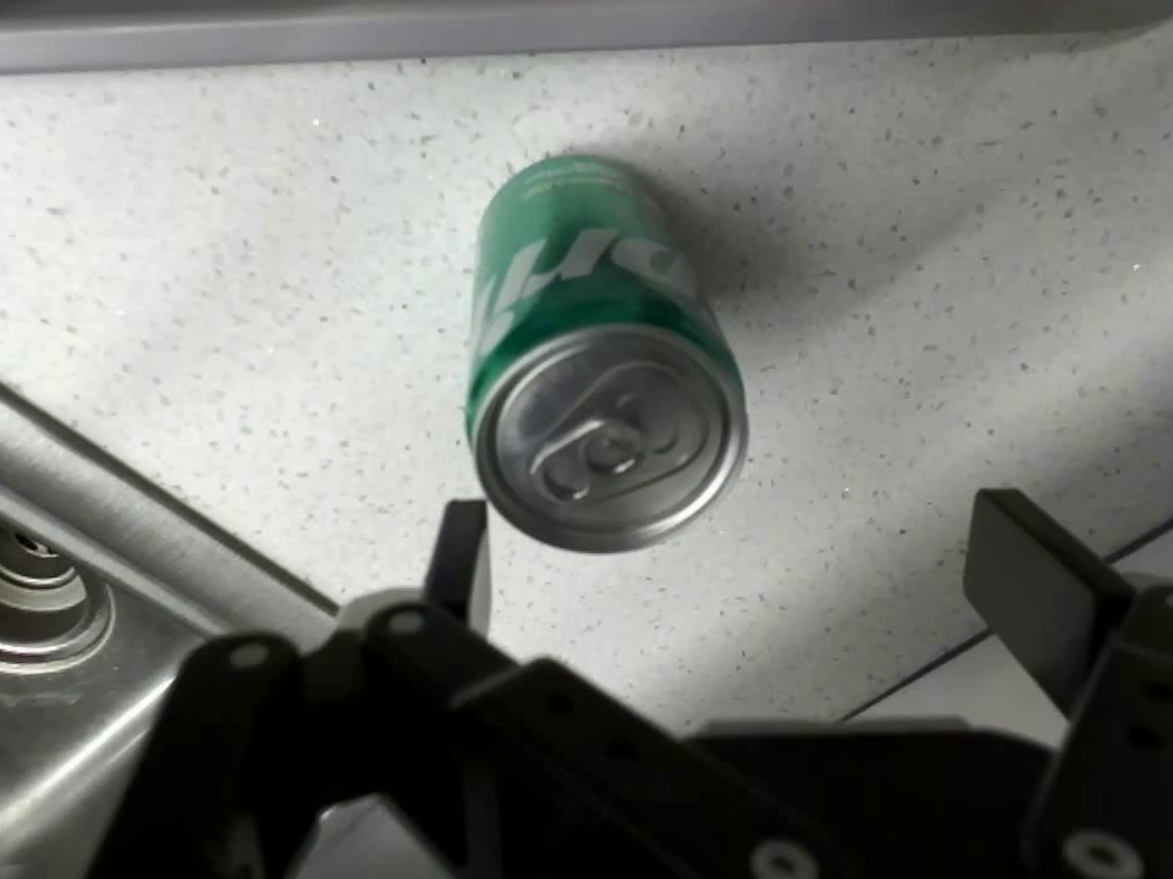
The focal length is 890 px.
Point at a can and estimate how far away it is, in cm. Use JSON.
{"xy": [605, 386], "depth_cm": 16.7}
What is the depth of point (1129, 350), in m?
0.292
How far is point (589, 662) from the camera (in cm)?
35.1
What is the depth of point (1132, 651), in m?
0.097
